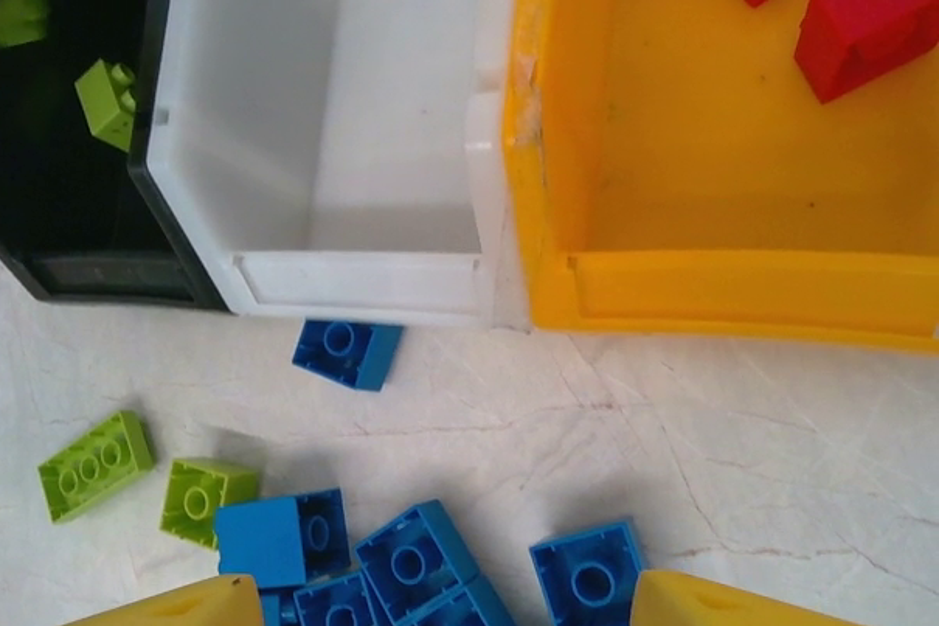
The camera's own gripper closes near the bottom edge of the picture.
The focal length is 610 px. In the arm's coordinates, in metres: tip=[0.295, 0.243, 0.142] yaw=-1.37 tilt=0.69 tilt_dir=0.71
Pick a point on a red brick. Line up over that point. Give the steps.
Red brick: at (855, 47)
Where the gripper would land: (574, 527)
Offset right in the image ≈ 0.085 m
Offset up in the image ≈ 0.132 m
Image right, in the arm's axes = (cos(yaw), sin(yaw)) = (cos(-1.37), sin(-1.37)) = (0.199, -0.980)
Image up, in the arm's axes = (-sin(yaw), cos(yaw)) = (0.980, 0.199)
Move = offset right × image right + offset up × image up = 0.085 × (0.199, -0.980) + 0.132 × (0.980, 0.199) = (0.146, -0.057) m
Goal = tip + move = (0.295, 0.243) + (0.146, -0.057) = (0.441, 0.186) m
Length of the move = √(0.146² + (-0.057)²) = 0.157 m
Lined up to begin with (within 0.02 m)? 0.157 ≥ 0.02, so no
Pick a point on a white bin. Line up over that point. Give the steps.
White bin: at (356, 280)
Where the gripper would land: (574, 527)
Offset right in the image ≈ -0.065 m
Offset up in the image ≈ 0.082 m
Image right, in the arm's axes = (cos(yaw), sin(yaw)) = (cos(-1.37), sin(-1.37)) = (0.199, -0.980)
Image up, in the arm's axes = (-sin(yaw), cos(yaw)) = (0.980, 0.199)
Move = offset right × image right + offset up × image up = -0.065 × (0.199, -0.980) + 0.082 × (0.980, 0.199) = (0.067, 0.080) m
Goal = tip + move = (0.295, 0.243) + (0.067, 0.080) = (0.362, 0.323) m
Length of the move = √(0.067² + 0.080²) = 0.104 m
Lined up to begin with (within 0.02 m)? 0.104 ≥ 0.02, so no
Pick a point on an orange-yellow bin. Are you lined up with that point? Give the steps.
Orange-yellow bin: at (722, 286)
Where the gripper would land: (574, 527)
Offset right in the image ≈ 0.047 m
Offset up in the image ≈ 0.066 m
Image right, in the arm's axes = (cos(yaw), sin(yaw)) = (cos(-1.37), sin(-1.37)) = (0.199, -0.980)
Image up, in the arm's axes = (-sin(yaw), cos(yaw)) = (0.980, 0.199)
Move = offset right × image right + offset up × image up = 0.047 × (0.199, -0.980) + 0.066 × (0.980, 0.199) = (0.074, -0.033) m
Goal = tip + move = (0.295, 0.243) + (0.074, -0.033) = (0.369, 0.210) m
Length of the move = √(0.074² + (-0.033)²) = 0.081 m
Lined up (within 0.02 m)? 0.081 ≥ 0.02, so no
